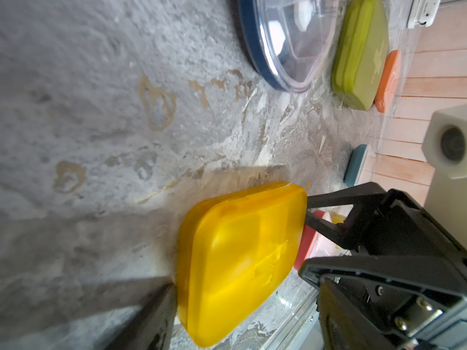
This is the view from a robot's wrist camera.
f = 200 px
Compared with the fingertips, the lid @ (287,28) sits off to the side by 0.8 inches right.
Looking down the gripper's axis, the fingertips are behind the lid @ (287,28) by 2.1 inches.
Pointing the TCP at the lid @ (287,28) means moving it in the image up.
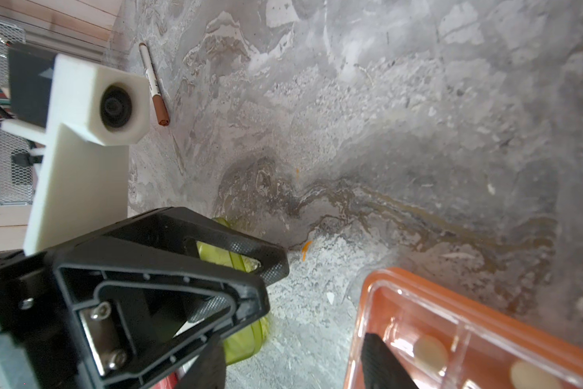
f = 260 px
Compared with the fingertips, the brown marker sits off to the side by 6.2 inches left.
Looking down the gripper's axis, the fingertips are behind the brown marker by 9.8 inches.
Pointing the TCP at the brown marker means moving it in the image up.
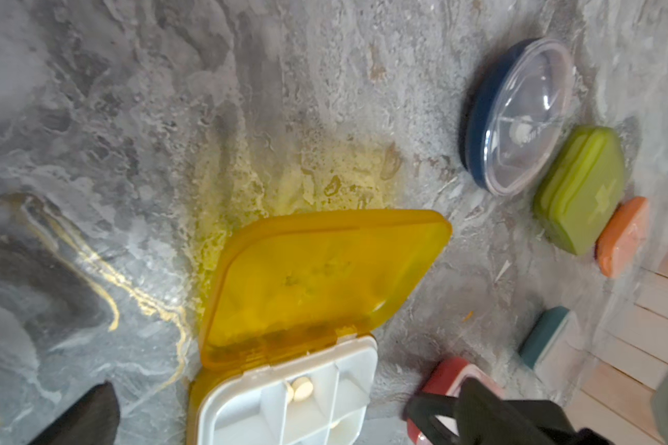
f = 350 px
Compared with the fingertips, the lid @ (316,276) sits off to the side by 0.5 inches right.
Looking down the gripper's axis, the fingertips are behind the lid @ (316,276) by 2.1 inches.
